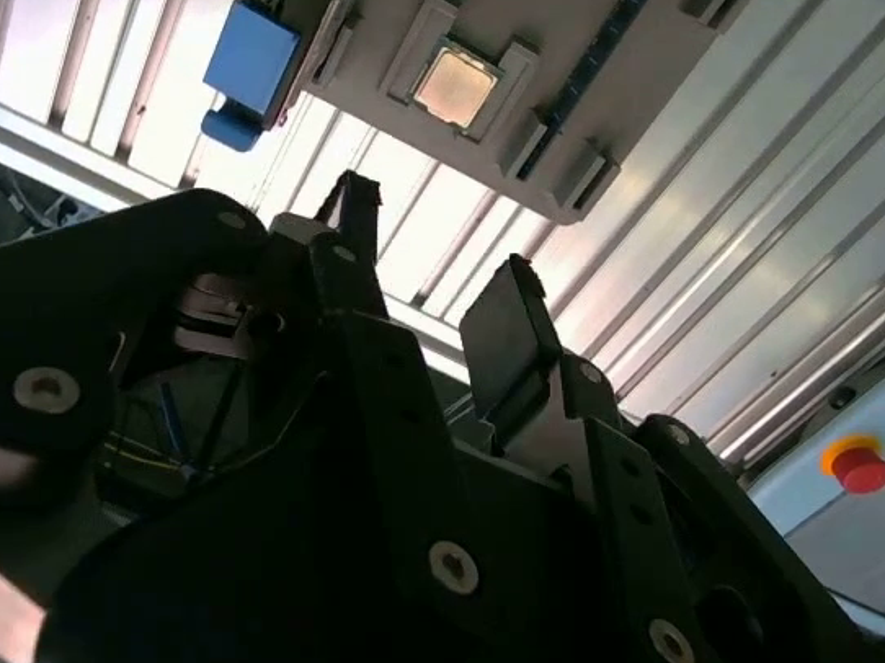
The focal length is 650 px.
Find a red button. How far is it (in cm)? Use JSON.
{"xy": [858, 467], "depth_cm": 39.5}
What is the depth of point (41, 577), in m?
0.062
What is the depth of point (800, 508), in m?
0.442
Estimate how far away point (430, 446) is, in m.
0.081
